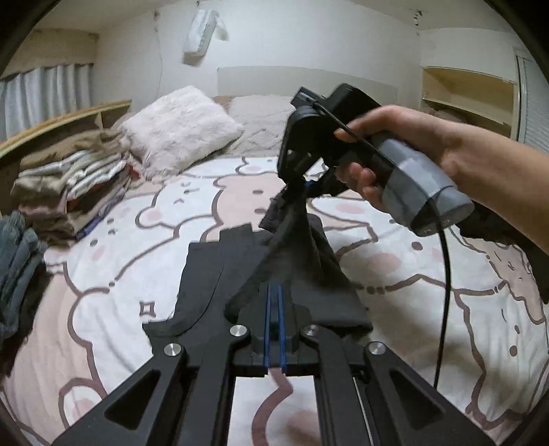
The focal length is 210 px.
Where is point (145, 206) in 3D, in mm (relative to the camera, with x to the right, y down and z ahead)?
(-310, -72, 450)

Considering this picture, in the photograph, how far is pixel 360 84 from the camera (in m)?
0.980

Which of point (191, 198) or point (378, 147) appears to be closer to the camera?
point (378, 147)

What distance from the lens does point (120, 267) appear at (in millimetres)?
282

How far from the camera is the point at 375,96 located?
102.5 centimetres

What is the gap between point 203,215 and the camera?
404mm

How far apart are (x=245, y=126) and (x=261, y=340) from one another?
784 millimetres

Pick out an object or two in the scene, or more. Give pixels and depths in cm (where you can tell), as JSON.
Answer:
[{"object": "bed", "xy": [103, 274], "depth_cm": 26.3}, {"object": "fluffy pillow", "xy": [180, 129], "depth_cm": 58.1}, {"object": "pale shelf niche", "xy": [470, 93]}]

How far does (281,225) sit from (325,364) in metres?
0.169

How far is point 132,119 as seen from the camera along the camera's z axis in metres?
0.549

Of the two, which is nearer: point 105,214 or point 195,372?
point 195,372

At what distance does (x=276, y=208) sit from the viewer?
289 millimetres

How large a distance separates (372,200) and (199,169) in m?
0.604

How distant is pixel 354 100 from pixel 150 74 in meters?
1.338

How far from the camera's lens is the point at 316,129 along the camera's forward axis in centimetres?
16.0

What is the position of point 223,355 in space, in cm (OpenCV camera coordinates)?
(-1.7, 4.3, 6.6)

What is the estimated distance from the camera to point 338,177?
0.176 m
